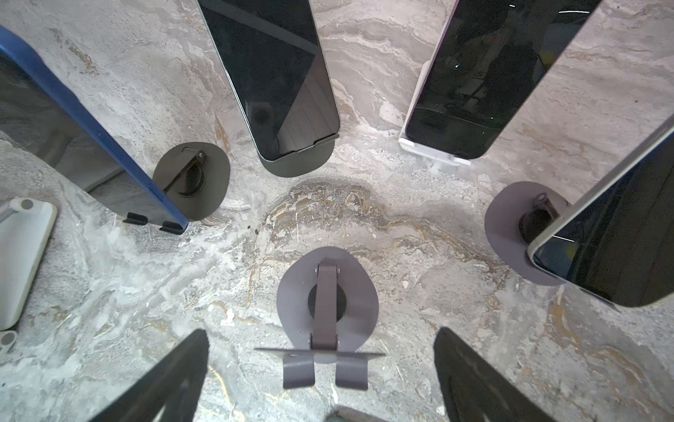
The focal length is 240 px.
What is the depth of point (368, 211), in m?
0.223
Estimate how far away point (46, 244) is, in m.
0.231
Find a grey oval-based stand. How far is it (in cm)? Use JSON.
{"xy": [511, 204], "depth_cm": 21.7}
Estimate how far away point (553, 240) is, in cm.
14.9
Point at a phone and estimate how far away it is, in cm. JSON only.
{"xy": [504, 40], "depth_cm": 15.1}
